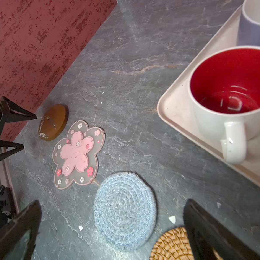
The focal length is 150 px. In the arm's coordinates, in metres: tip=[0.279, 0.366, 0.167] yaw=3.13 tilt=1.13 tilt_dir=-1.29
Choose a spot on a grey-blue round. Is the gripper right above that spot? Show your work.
Grey-blue round: at (124, 210)
Spot straight below the gripper: (164, 218)
Offset right in the picture: about -0.058 m
Offset up in the picture: about 0.012 m
Picture right, in the arm's axes = (cos(yaw), sin(yaw)) = (cos(3.13), sin(3.13)) = (-1.000, 0.012)
Picture up, in the arm's axes = (-sin(yaw), cos(yaw)) = (-0.012, -1.000)
Move = offset right * picture right + offset up * picture up = -0.058 * (-1.000, 0.012) + 0.012 * (-0.012, -1.000) = (0.058, -0.013) m
Goal = tip + move = (0.279, 0.366) + (0.058, -0.013) = (0.337, 0.353) m
Distance to move = sqrt(0.058^2 + (-0.013)^2) = 0.059 m
Lined up (within 0.02 m)? 0.059 >= 0.02, so no
